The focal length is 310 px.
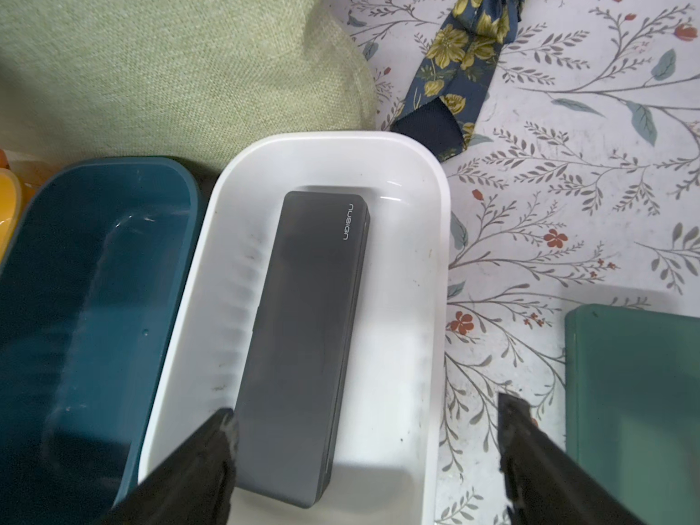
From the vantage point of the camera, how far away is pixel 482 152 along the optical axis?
248 mm

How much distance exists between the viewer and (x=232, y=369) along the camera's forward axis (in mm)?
241

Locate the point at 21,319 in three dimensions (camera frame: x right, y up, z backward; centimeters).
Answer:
(-26.3, -4.3, -26.2)

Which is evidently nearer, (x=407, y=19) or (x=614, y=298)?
(x=614, y=298)

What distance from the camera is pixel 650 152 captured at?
21.6 cm

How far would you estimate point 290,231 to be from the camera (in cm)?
24.1

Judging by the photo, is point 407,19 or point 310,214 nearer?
point 310,214

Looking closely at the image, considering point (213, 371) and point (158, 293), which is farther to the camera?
point (158, 293)

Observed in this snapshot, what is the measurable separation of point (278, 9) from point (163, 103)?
0.095 metres

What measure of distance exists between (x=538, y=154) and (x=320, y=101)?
177 mm

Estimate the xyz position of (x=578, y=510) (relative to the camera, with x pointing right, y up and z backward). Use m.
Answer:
(0.047, -0.048, -0.062)

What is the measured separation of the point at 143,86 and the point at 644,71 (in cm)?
37.0

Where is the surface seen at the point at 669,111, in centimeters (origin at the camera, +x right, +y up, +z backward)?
(24.8, 10.9, -21.9)

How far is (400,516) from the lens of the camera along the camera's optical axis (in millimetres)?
200

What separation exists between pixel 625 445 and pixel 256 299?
0.259 m

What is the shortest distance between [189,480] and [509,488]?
9.1 cm

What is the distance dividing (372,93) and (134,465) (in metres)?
0.266

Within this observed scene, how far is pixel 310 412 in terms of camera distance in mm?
205

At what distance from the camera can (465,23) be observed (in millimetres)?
266

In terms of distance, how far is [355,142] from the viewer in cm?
20.7

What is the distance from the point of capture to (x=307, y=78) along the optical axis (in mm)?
183
